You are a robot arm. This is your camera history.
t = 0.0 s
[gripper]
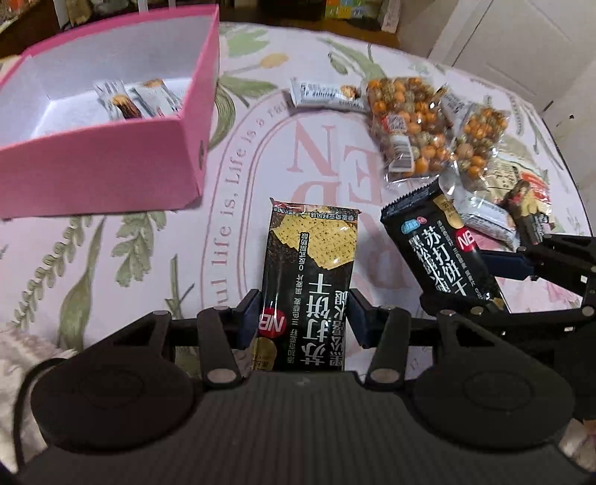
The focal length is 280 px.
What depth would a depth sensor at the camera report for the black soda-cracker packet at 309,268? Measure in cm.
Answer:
14.8 centimetres.
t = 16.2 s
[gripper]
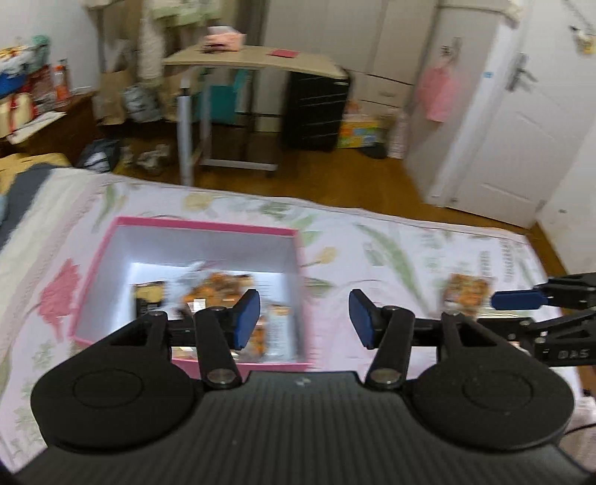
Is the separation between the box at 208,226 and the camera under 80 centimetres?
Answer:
Yes.
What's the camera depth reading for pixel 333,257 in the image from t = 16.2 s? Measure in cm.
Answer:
52.2 centimetres.
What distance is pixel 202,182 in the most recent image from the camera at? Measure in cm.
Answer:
126.9 centimetres.
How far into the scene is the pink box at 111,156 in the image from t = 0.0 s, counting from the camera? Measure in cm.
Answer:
15.3 centimetres.
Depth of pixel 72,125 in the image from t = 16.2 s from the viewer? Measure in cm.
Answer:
74.3 centimetres.
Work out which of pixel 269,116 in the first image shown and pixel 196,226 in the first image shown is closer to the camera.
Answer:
Pixel 196,226 in the first image shown.
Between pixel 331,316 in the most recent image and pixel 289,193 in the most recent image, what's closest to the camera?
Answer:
Pixel 331,316 in the most recent image.
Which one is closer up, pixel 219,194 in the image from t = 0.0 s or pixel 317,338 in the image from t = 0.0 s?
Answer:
Pixel 317,338 in the image from t = 0.0 s.
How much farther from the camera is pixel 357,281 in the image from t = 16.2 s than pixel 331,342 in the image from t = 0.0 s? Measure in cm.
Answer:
35.1 centimetres.
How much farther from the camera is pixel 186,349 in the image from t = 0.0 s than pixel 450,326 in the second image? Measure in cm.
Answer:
11.1 centimetres.
